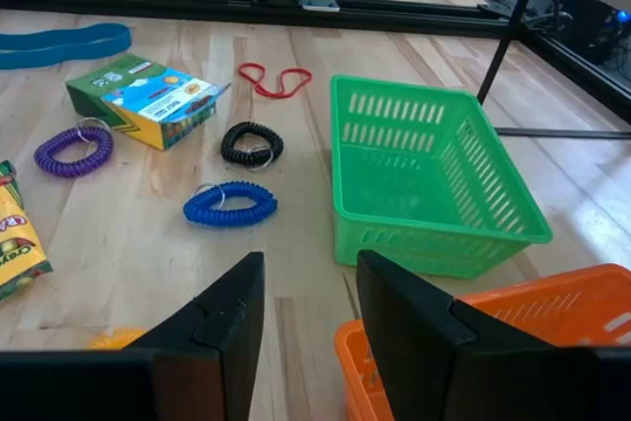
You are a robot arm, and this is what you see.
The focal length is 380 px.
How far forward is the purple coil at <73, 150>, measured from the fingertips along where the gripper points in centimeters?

18.8 centimeters

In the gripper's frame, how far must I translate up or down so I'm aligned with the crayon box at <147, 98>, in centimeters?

Up: 3.2 centimeters

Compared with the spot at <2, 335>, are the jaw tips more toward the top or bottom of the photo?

Top

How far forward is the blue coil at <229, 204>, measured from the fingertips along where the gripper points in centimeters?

15.1 centimeters

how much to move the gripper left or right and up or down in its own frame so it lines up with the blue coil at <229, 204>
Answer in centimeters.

Left: 4.9 centimeters; down: 3.3 centimeters

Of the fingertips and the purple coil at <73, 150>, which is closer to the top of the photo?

The purple coil at <73, 150>

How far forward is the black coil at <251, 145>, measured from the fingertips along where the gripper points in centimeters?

21.5 centimeters

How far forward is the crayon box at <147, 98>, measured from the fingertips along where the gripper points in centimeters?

21.4 centimeters

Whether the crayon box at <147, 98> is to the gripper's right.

No

